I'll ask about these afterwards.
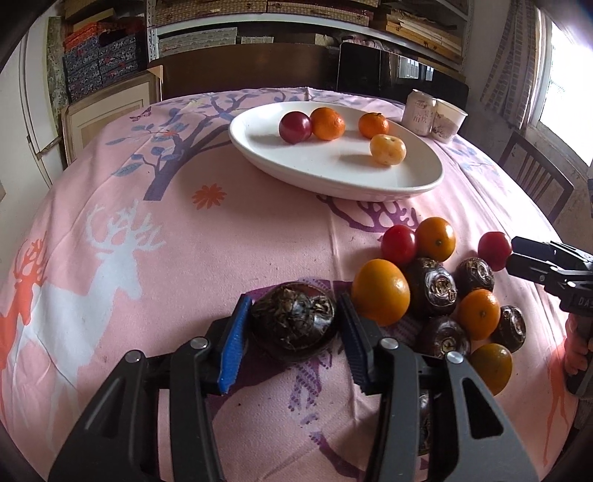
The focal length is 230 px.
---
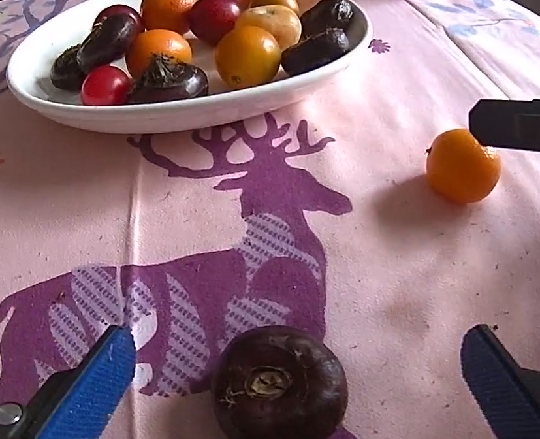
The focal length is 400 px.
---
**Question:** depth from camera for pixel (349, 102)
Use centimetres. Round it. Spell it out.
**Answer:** twenty-four centimetres

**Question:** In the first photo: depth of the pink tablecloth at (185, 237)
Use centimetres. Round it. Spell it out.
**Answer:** sixteen centimetres

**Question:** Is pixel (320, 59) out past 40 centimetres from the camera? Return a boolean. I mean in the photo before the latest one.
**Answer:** true

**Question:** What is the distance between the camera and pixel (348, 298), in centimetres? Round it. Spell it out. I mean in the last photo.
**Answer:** fifteen centimetres

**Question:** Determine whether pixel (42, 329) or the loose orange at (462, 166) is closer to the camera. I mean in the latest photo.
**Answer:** pixel (42, 329)

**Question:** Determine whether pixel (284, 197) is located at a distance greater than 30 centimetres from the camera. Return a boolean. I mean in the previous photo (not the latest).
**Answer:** false

